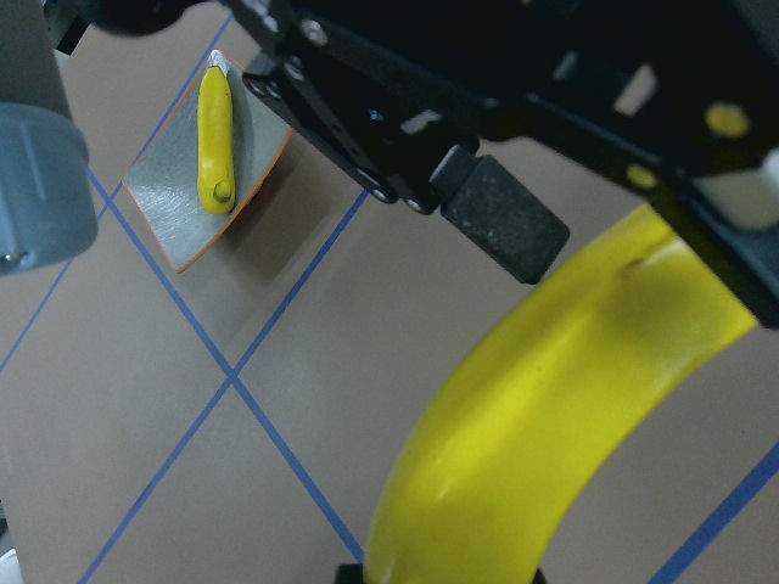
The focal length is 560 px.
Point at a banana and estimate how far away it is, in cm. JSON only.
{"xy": [575, 368], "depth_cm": 11.7}
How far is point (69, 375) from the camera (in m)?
0.76
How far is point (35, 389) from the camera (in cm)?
80.2
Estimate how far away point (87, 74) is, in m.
0.98
